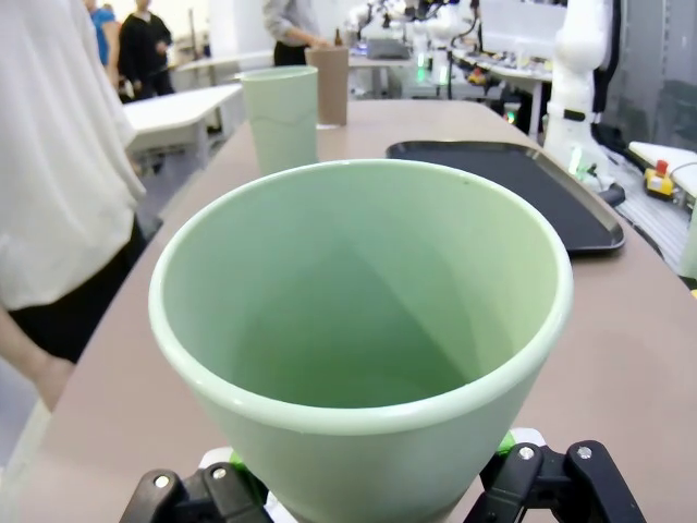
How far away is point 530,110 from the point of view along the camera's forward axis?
7.747ft

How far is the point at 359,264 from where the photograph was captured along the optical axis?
0.428ft

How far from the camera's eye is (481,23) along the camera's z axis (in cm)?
204.3

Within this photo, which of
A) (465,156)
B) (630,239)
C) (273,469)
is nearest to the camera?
(273,469)

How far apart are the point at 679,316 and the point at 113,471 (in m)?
0.479

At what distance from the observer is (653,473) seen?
172 mm

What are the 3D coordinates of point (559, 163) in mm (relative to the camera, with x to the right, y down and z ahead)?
(336, -166, 558)

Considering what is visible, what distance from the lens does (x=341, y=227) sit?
125mm

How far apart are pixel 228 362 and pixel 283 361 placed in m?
0.029

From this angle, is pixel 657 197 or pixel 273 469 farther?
pixel 657 197

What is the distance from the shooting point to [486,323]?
0.115 m

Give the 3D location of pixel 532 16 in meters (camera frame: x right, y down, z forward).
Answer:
(1.060, -1.450, 1.794)

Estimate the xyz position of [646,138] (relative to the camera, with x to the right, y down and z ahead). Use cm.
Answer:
(280.5, -121.6, 284.6)

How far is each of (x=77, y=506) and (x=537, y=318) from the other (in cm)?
26.7

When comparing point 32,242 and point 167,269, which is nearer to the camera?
point 167,269

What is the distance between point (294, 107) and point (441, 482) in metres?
0.394

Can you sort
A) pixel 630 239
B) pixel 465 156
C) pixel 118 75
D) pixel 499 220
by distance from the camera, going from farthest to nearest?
pixel 118 75 > pixel 465 156 > pixel 630 239 > pixel 499 220

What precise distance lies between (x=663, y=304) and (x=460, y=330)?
321 millimetres

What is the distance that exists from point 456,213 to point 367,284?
0.131 feet

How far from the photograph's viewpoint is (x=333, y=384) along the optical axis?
0.152 metres

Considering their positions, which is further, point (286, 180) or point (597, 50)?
point (597, 50)

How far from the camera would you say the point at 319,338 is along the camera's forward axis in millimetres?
141

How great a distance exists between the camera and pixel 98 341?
0.294 m
